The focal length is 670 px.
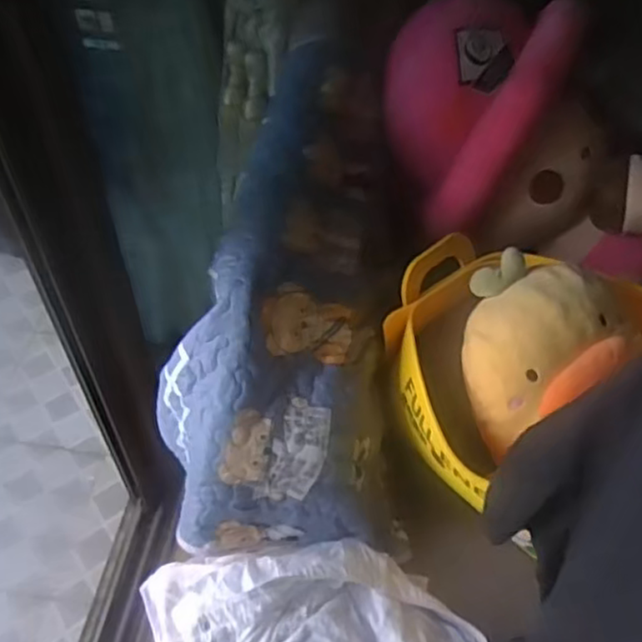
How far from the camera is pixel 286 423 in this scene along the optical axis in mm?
813

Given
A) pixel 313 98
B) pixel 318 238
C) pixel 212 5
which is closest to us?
pixel 318 238

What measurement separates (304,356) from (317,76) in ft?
1.544

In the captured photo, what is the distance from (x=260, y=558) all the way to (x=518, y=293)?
467 mm

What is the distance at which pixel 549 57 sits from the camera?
1.024 metres

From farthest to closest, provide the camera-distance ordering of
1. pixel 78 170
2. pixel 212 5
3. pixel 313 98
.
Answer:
pixel 212 5, pixel 313 98, pixel 78 170

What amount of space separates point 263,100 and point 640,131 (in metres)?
0.651

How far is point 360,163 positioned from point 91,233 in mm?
443

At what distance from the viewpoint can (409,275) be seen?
0.929 meters

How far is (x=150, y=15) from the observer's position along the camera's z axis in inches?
50.34

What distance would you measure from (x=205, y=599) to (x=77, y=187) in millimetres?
523

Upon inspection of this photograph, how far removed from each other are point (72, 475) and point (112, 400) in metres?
0.459

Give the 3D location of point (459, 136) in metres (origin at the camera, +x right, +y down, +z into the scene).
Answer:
(0.214, -0.285, 1.030)

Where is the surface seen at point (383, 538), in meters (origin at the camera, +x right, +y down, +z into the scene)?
(0.086, 0.302, 0.929)

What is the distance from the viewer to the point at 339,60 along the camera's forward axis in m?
1.063

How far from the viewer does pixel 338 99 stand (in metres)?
1.058

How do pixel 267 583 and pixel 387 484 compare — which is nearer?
pixel 267 583

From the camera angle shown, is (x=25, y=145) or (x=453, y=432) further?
(x=453, y=432)

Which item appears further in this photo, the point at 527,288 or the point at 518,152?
the point at 518,152

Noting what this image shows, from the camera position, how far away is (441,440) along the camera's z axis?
81.2cm

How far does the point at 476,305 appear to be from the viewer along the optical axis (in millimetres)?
876

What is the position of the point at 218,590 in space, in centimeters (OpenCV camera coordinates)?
(-12.6, 33.4, 82.7)

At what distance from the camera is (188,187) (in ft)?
4.816
